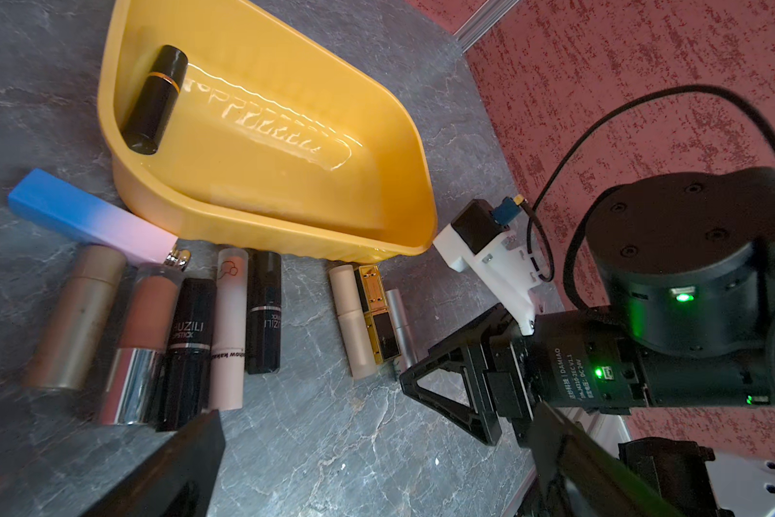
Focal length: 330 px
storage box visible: true
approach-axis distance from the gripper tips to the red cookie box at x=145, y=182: can't see any red cookie box
